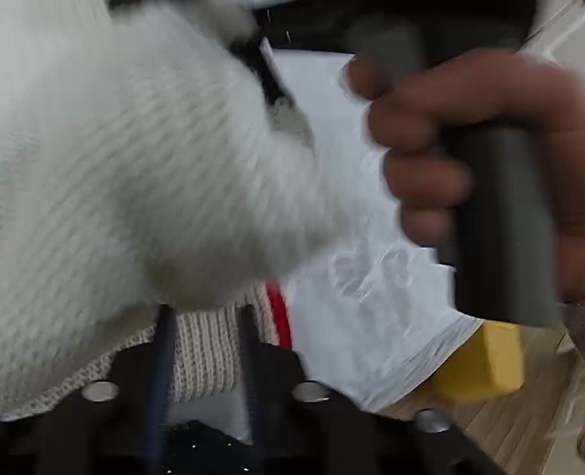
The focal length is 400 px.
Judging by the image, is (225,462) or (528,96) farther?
(225,462)

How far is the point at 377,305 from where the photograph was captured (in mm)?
397

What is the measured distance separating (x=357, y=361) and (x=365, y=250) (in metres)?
0.122

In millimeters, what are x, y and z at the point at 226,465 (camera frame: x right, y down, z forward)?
(-29, 124, 190)

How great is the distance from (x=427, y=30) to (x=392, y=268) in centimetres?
34.9

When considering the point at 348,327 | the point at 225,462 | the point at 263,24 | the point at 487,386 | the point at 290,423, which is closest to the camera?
the point at 290,423

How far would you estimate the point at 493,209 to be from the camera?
11.3 cm

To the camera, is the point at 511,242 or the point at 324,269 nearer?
the point at 511,242

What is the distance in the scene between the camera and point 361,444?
7.0 centimetres

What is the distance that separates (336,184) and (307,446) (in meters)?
0.382

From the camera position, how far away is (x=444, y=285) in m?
0.512

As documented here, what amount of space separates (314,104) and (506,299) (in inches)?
16.69

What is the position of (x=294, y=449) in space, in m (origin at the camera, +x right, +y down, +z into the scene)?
(0.002, 0.043, 0.073)

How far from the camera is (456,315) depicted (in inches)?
20.03

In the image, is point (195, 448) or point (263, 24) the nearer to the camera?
point (263, 24)

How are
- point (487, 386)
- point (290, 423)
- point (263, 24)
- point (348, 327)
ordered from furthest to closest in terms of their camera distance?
point (487, 386)
point (348, 327)
point (263, 24)
point (290, 423)

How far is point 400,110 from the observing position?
0.382 ft

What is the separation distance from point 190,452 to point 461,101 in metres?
0.209

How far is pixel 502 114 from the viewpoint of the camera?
0.106 meters

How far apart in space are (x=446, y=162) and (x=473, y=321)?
514mm

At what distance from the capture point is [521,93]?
0.098m

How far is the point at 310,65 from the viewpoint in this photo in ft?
1.768

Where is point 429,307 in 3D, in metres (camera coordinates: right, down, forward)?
(0.171, 0.086, 0.466)
